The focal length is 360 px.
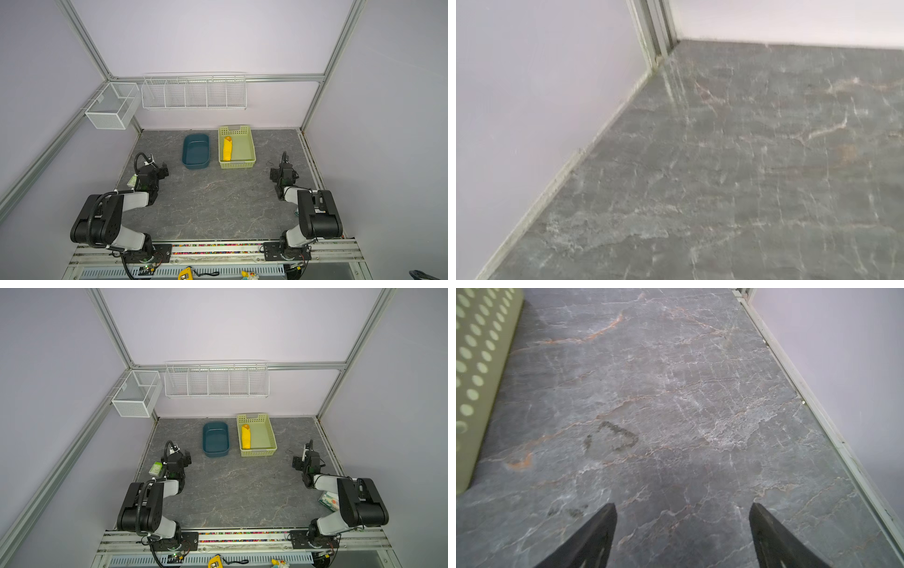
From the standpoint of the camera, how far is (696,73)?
1.351 ft

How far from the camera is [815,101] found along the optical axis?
0.326 m

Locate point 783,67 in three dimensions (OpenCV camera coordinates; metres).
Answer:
(0.111, -0.069, 0.379)

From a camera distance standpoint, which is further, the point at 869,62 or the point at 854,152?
the point at 869,62

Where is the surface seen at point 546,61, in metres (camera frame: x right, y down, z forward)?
(-0.116, -0.063, 0.366)

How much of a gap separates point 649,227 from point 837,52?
266 millimetres

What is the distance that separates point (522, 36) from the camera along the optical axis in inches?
13.61

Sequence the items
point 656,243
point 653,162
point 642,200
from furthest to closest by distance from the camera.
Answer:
point 653,162 > point 642,200 > point 656,243

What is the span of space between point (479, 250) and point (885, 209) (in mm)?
294

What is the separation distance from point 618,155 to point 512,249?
107 mm

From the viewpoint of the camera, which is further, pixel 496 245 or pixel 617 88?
pixel 617 88

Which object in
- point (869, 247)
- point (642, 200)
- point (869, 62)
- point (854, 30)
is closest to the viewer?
point (869, 247)

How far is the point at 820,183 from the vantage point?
0.833 feet

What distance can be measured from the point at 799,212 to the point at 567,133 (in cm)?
24.0

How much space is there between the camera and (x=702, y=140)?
12.80 inches

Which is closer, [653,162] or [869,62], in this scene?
[653,162]

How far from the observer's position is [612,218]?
282mm

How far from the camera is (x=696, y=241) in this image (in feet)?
0.802

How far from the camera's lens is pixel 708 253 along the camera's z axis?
0.235m

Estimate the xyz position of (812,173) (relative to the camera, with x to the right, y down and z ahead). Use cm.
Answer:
(10.2, 2.4, 26.3)

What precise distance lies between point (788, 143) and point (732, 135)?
0.051 metres

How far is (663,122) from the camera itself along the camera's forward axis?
35.8 centimetres

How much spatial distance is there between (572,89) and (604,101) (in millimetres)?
42
